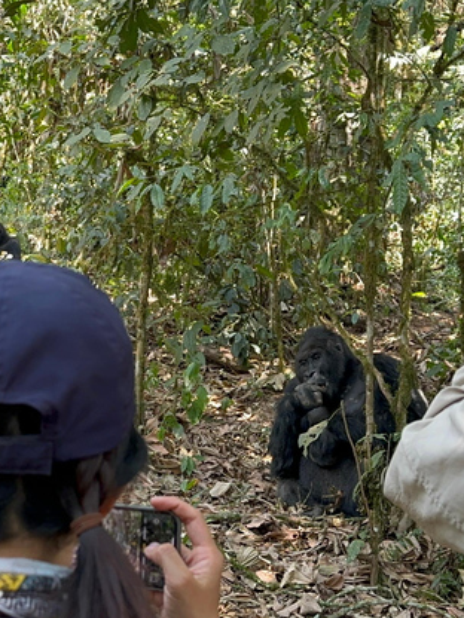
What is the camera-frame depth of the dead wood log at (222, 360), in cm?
839.8
